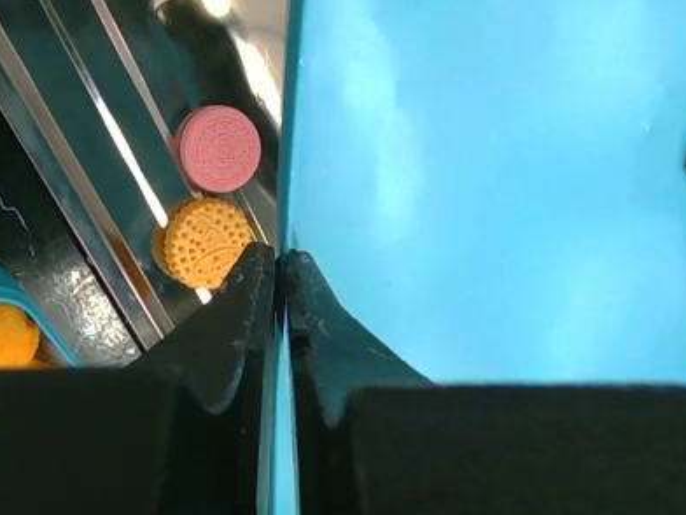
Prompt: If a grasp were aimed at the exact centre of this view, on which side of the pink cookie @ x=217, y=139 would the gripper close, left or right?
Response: Right

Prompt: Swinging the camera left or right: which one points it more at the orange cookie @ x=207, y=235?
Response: Left

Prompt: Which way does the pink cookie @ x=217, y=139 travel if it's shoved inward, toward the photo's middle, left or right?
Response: Right

